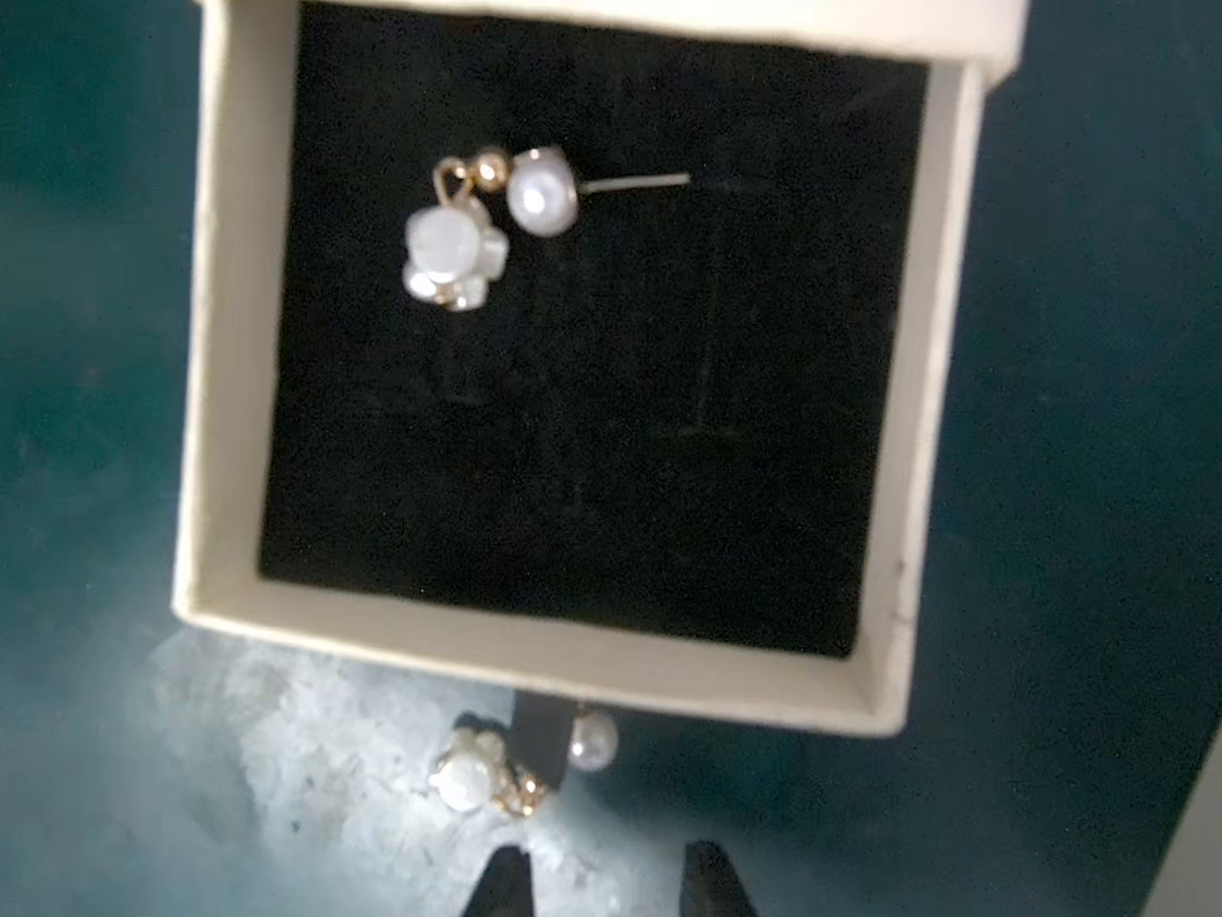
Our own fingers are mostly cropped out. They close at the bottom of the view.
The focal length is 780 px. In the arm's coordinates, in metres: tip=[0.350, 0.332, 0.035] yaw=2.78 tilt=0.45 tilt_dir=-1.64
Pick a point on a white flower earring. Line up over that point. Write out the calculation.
White flower earring: pixel (455, 245)
Going straight down, the gripper lands at: (599, 817)
Error right in the picture ≈ -0.014 m
Error up in the picture ≈ 0.074 m
Picture right, in the arm's axes = (cos(yaw), sin(yaw)) = (cos(2.78), sin(2.78)) = (-0.935, 0.354)
Picture up, in the arm's axes = (-sin(yaw), cos(yaw)) = (-0.354, -0.935)
Move = error right × picture right + error up × picture up = -0.014 × (-0.935, 0.354) + 0.074 × (-0.354, -0.935) = (-0.013, -0.074) m
Target = tip + move = (0.350, 0.332) + (-0.013, -0.074) = (0.337, 0.258) m
Length of the move = √((-0.013)² + (-0.074)²) = 0.075 m
Lined up before moving (within 0.02 m)? 0.075 ≥ 0.02, so no
